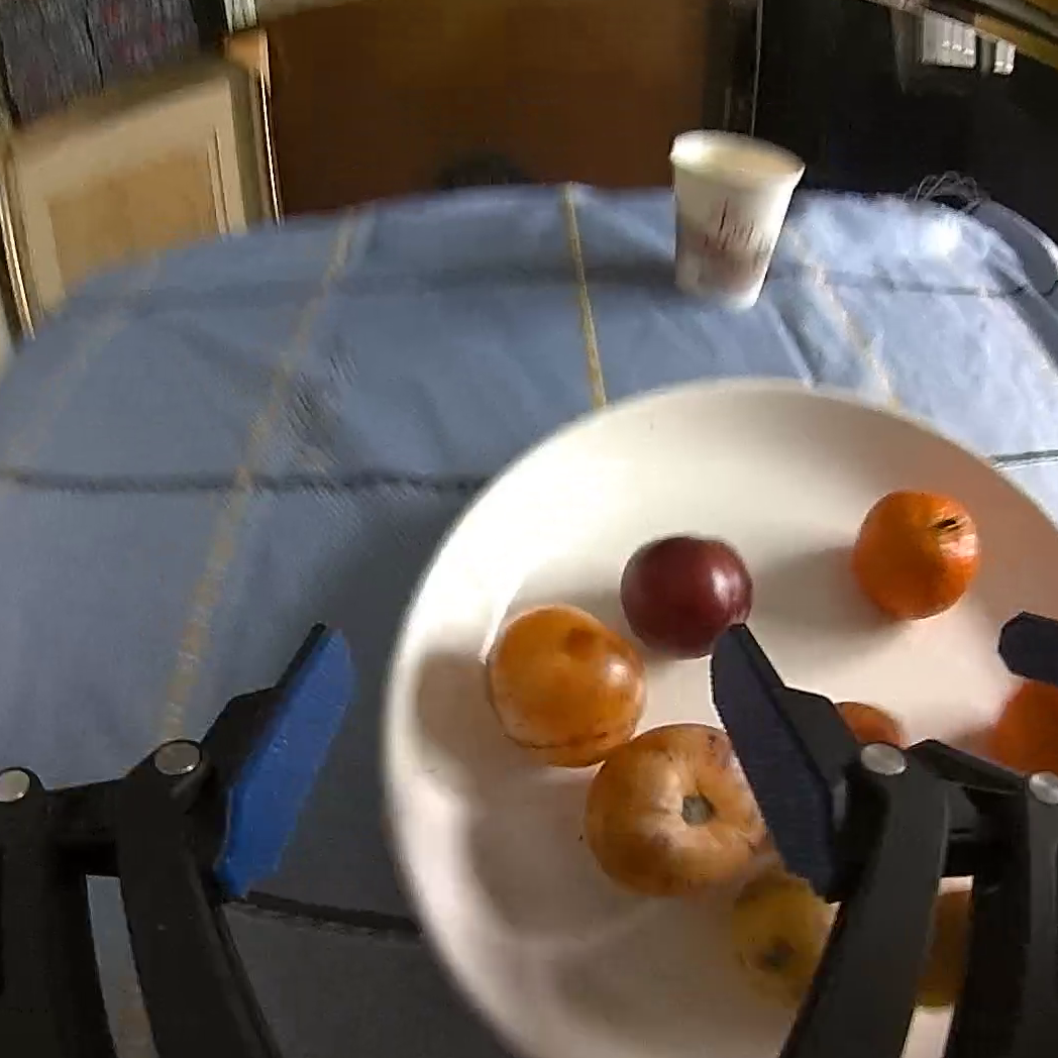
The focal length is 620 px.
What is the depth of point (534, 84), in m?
0.940
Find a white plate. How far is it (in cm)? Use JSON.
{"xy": [741, 439], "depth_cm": 23.1}
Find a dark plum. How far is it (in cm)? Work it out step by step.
Location: (683, 597)
Edges: (686, 536), (686, 657)
Size in pixels = 657 - 536 = 121 px
True size ≈ 3.5 cm
Distance from the camera = focal length × true size / size in pixels = 620 × 3.5 / 121 = 17.9 cm
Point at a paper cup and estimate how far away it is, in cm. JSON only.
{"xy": [732, 231], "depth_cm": 29.6}
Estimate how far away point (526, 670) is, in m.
0.145
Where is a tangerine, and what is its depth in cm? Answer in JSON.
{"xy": [917, 553], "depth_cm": 17.1}
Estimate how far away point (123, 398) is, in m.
0.293
